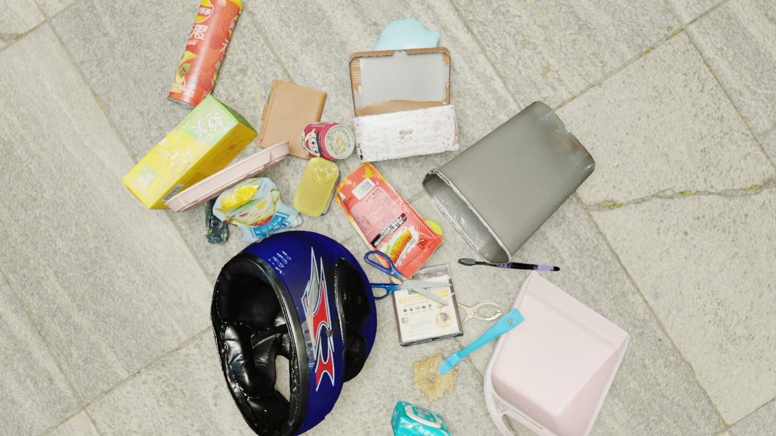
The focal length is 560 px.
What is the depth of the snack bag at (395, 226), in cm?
98.4
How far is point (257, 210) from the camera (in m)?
0.94
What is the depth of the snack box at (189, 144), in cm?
97.5
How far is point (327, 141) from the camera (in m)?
0.96
